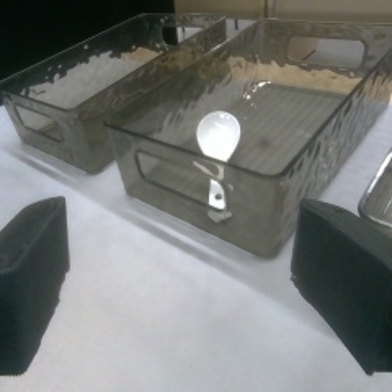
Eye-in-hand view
Estimate, in the real 3D scene, the distance from the point at x=123, y=165 to the white spoon at pixel x=217, y=136. Measure in millimetres. Tell me briefly. Going straight from the point at x=123, y=165 to the white spoon at pixel x=217, y=136 covers 103 millimetres.
What is the depth value of the white spoon at pixel x=217, y=136 (millimetres)? Tell me briefly. From the viewpoint of this photo, the white spoon at pixel x=217, y=136 is 352 millimetres away.
Tell me how far into the scene the point at x=332, y=298 sits, measured from the camera. Measure in millimetres. Tell me briefly. Along the camera's viewing axis, the point at x=332, y=298 is 81 millimetres out.
Please tell me the depth of the point at x=368, y=75 as seen from the camera. Measure in millimetres. Tell me briefly. The point at x=368, y=75 appears at a camera distance of 290 millimetres.
Is the camera closer to the point at x=324, y=88 than to the point at x=123, y=165? No.
